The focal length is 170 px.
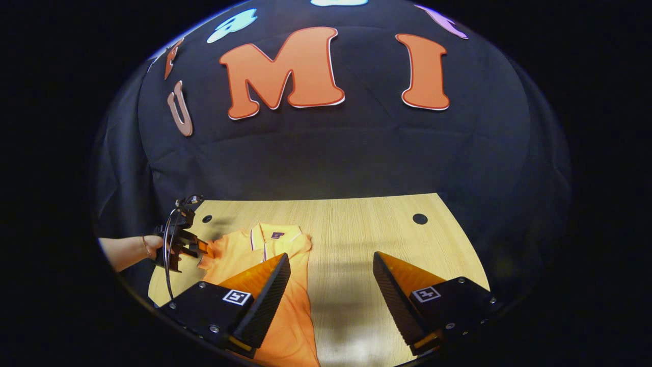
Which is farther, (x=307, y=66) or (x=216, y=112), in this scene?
(x=216, y=112)

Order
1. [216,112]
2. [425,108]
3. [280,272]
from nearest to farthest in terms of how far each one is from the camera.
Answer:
1. [280,272]
2. [425,108]
3. [216,112]

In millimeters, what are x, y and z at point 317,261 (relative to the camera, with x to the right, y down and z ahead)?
(-24, 215, 387)

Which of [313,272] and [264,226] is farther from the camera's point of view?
[264,226]

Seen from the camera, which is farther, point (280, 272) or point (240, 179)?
point (240, 179)

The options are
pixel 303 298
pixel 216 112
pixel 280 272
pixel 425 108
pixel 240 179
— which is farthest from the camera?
pixel 240 179

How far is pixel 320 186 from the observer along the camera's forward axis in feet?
1.94

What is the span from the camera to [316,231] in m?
0.49

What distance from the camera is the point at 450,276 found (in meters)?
0.26

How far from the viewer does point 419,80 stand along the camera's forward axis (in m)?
0.29

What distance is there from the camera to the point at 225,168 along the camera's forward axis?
574 mm

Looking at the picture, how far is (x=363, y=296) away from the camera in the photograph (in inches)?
11.06

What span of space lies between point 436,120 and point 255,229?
0.69 m

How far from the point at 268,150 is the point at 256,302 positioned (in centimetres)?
50.9

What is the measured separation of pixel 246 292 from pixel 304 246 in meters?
0.38

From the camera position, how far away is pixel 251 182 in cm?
61.0

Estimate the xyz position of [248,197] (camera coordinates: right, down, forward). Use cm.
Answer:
(-34.5, 4.6, 67.0)

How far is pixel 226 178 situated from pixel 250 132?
0.915ft

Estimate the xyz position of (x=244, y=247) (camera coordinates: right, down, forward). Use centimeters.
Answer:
(-25.0, 20.7, 42.7)

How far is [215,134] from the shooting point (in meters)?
0.47

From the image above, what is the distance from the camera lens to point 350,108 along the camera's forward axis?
0.39 m

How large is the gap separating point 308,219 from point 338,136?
318 millimetres

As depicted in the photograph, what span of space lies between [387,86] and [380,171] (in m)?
0.31
